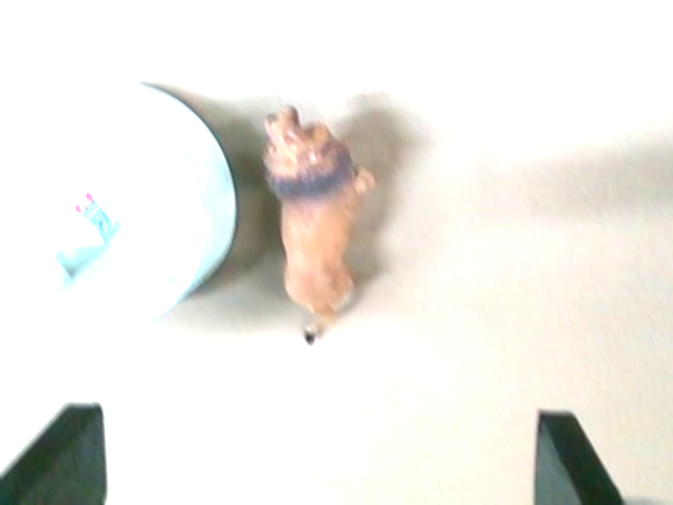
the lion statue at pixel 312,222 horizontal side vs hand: left
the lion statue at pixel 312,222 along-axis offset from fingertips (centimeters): 14.1
